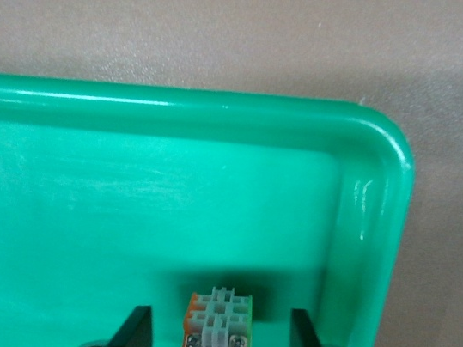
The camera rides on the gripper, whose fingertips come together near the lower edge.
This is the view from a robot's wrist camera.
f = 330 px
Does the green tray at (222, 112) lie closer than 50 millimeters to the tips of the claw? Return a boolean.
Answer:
false
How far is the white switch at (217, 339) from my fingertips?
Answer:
0.029 meters
